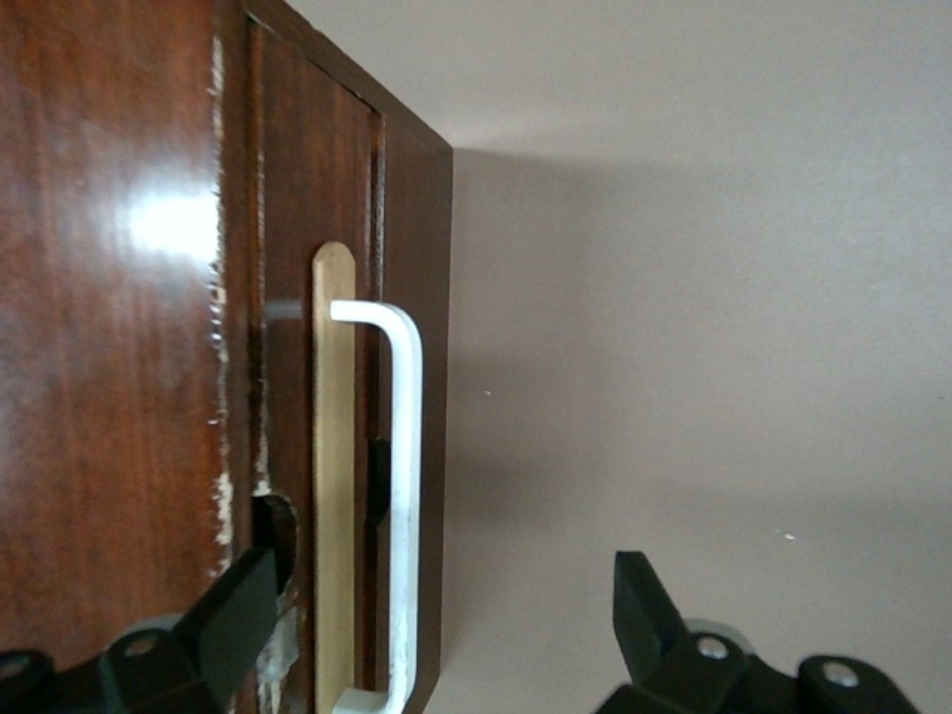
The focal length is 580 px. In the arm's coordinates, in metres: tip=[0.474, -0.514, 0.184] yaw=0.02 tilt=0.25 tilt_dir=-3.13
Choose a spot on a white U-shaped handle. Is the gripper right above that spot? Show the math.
White U-shaped handle: pixel (384, 316)
Spot straight below the gripper: (542, 438)
Gap right in the image ≈ -0.032 m
Gap up in the image ≈ 0.076 m
Image right, in the arm's axes = (cos(yaw), sin(yaw)) = (cos(0.02), sin(0.02)) = (1.000, 0.020)
Image up, in the arm's axes = (-sin(yaw), cos(yaw)) = (-0.020, 1.000)
Move = gap right × image right + gap up × image up = -0.032 × (1.000, 0.020) + 0.076 × (-0.020, 1.000) = (-0.034, 0.075) m
Target = tip + move = (0.474, -0.514) + (-0.034, 0.075) = (0.440, -0.439) m
Length of the move = √((-0.034)² + 0.075²) = 0.082 m
Lined up (within 0.02 m)? 0.082 ≥ 0.02, so no
